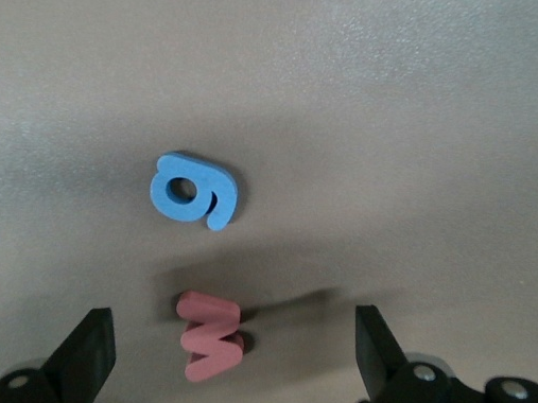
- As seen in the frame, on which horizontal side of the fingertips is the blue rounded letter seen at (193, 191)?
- left
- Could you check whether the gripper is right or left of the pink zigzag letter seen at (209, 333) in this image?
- right
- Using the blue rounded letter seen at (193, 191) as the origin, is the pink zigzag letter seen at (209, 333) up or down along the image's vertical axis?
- down
